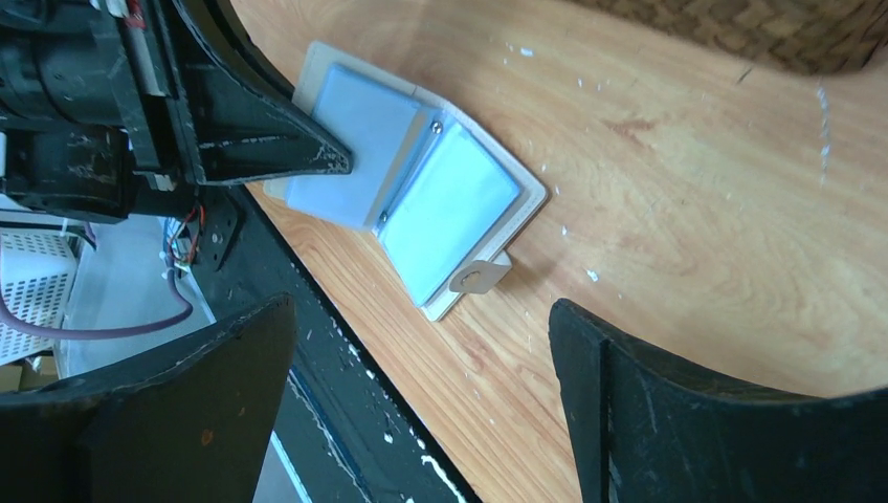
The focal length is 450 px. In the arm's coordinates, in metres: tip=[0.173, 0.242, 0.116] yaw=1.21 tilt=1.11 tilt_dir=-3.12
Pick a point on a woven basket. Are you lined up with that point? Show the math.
Woven basket: pixel (805, 36)
Where the gripper would land, going straight down: (549, 300)
Error right in the image ≈ 0.107 m
Error up in the image ≈ 0.084 m
Image right, in the arm's axes = (cos(yaw), sin(yaw)) = (cos(1.21), sin(1.21)) = (0.353, 0.936)
Image up, in the arm's axes = (-sin(yaw), cos(yaw)) = (-0.936, 0.353)
Move = error right × image right + error up × image up = 0.107 × (0.353, 0.936) + 0.084 × (-0.936, 0.353) = (-0.041, 0.130) m
Target = tip + move = (0.173, 0.242) + (-0.041, 0.130) = (0.132, 0.372) m
Distance to move = √((-0.041)² + 0.130²) = 0.136 m
Lined up (within 0.02 m)? 0.136 ≥ 0.02, so no
